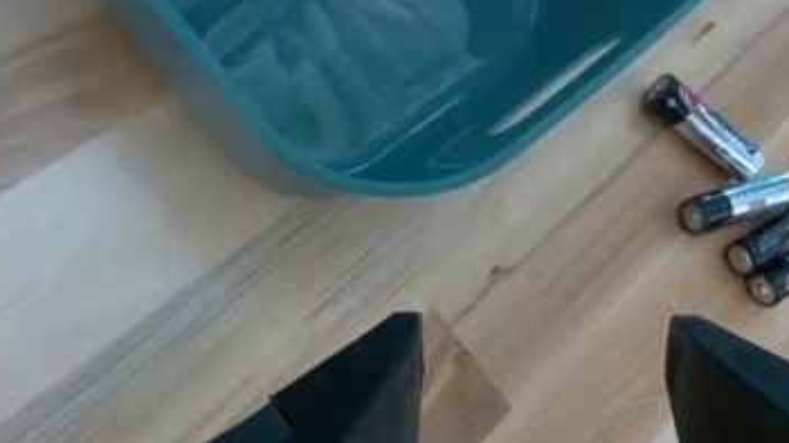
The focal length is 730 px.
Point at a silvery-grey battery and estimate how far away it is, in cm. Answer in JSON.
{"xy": [673, 104], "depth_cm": 25.4}
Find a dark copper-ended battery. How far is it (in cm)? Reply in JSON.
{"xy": [787, 230], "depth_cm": 26.6}
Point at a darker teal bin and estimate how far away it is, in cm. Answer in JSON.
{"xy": [374, 64], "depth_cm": 21.4}
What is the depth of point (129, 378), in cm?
17.8
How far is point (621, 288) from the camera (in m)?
0.245
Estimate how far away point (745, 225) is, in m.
0.273
